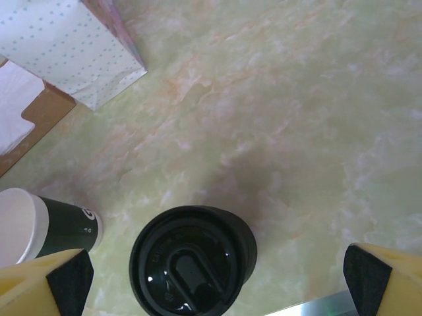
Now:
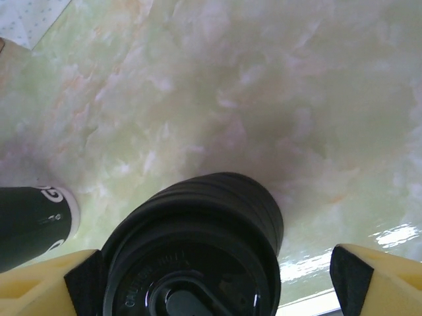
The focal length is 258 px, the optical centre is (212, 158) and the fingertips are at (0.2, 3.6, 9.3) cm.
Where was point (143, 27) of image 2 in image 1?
[177, 107]
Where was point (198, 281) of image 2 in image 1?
[195, 250]
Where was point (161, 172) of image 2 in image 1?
[173, 206]
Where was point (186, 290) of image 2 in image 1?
[188, 255]
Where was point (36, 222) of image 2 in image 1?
[75, 229]
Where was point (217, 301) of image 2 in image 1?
[204, 264]
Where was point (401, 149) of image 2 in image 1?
[337, 204]
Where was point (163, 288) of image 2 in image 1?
[174, 252]
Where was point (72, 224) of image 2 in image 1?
[96, 239]
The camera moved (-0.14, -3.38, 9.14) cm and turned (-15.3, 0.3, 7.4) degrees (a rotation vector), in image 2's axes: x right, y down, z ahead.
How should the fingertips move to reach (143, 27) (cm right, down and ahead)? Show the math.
Match in image 1: (177, 107)
Lens distortion: small
With the camera's turn undone = (177, 107) rotated by (15.3, -0.3, -7.4) degrees = (161, 35)
Parallax in x = 161 - 143 = 18 px
Pixels from centre = 161 - 212 = -51 px
Depth = (focal length · move right - pixels from centre · move ahead) / parallax = (258 · (-0.14) - (-51) · 9.14) / 18 = (-36.12 - (-466.14)) / 18 = 430.02 / 18 = 23.9 cm
Right of the camera ≈ -6.5 cm
Down from the camera ≈ -12.3 cm
From the fingertips = (right, down, depth) - fingertips = (-6.5, -12.3, 23.9) - (0.2, 3.6, 9.3) = (-6.7, -15.9, 14.6) cm
Would the fingertips close on that exact spot? no
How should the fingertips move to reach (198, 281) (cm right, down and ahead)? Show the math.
Match in image 1: (195, 250)
Lens distortion: small
With the camera's turn undone = (195, 250) rotated by (15.3, -0.3, -7.4) degrees = (202, 179)
Parallax in y = 179 - 281 = -102 px
Pixels from centre = 179 - 158 = 21 px
Depth = (focal length · move down - pixels from centre · move ahead) / parallax = (258 · (-3.38) - 21 · 9.14) / (-102) = (-872.04 - 191.94) / (-102) = -1063.98 / (-102) = 10.4 cm
Right of the camera = (x - centre x) · depth / focal length = (198 - 212) · 10.4 / 258 = -0.6 cm
Down from the camera = (y - centre y) · depth / focal length = (281 - 158) · 10.4 / 258 = 5.0 cm
From the fingertips = (right, down, depth) - fingertips = (-0.6, 5.0, 10.4) - (0.2, 3.6, 9.3) = (-0.8, 1.4, 1.1) cm
Would the fingertips close on that exact spot? maybe
